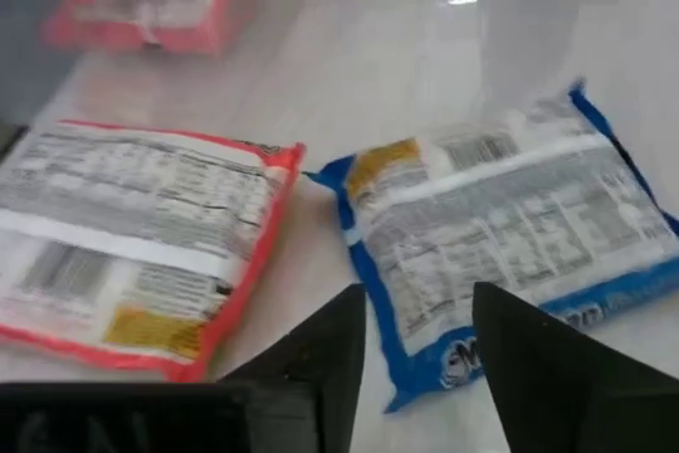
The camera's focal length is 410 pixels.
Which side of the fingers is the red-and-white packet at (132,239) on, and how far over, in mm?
For the red-and-white packet at (132,239): 108 mm to the left.
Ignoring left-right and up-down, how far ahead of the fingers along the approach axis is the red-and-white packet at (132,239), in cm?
Still 5.2 cm.
